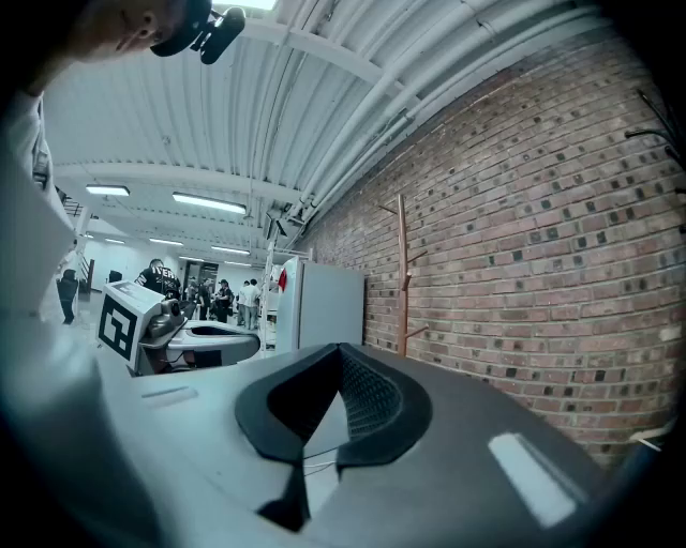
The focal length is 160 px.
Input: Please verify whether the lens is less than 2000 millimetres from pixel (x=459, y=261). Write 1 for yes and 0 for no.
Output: 1
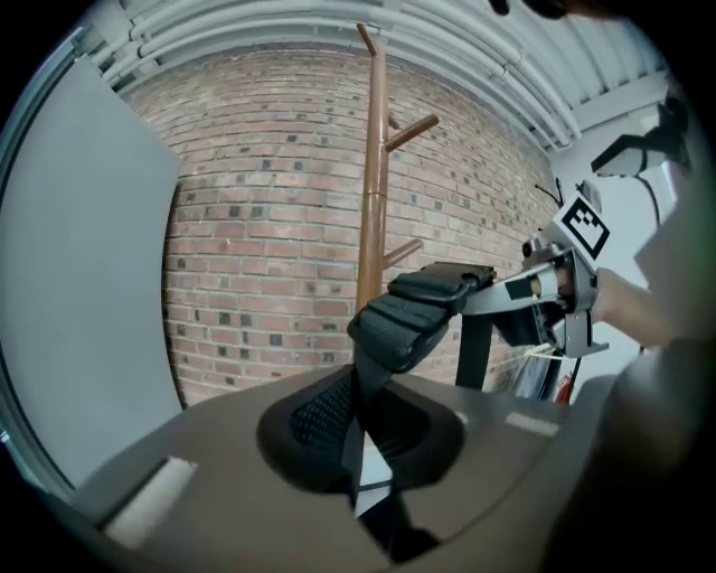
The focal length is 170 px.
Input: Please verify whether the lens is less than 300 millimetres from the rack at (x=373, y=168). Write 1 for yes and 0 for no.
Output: 1
